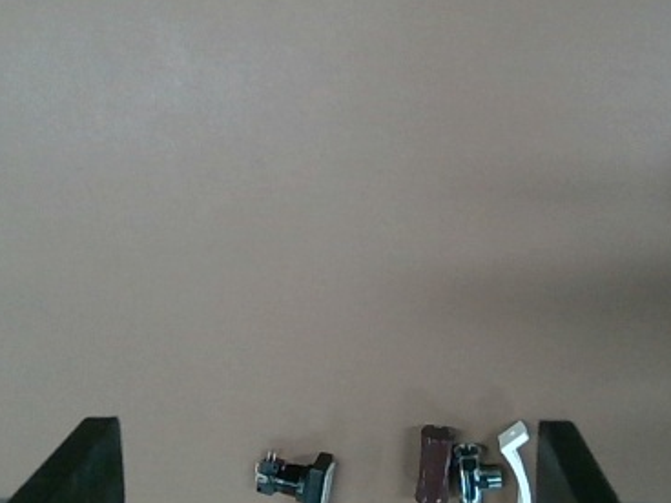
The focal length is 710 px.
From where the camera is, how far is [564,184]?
579 mm

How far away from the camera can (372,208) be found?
593mm

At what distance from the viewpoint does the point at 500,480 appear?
1.986 ft

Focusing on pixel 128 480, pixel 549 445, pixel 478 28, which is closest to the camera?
pixel 549 445

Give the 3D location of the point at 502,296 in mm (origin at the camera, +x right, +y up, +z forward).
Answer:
(142, -37, 598)

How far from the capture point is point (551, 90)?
567 mm

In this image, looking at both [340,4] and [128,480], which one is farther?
[128,480]

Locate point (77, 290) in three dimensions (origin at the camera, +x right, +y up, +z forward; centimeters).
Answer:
(-22.0, -3.2, 62.2)

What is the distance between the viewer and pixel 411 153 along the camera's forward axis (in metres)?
0.584

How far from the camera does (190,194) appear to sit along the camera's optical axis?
23.68 inches

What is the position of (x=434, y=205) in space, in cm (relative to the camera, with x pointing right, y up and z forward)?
(8.4, 4.0, 58.9)

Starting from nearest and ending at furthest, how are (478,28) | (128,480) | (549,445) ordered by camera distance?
(549,445)
(478,28)
(128,480)

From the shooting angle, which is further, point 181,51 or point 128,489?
point 128,489

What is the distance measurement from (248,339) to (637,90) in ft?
1.274

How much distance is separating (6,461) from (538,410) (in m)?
0.468

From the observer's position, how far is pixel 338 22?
57.0 centimetres

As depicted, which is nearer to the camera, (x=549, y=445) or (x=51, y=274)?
(x=549, y=445)

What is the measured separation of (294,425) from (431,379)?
0.125 m

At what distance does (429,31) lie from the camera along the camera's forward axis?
22.27 inches

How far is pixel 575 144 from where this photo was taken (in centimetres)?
57.3

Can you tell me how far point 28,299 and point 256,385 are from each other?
21.0 cm

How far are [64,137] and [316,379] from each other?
29.6cm

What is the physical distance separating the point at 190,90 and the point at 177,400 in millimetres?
267
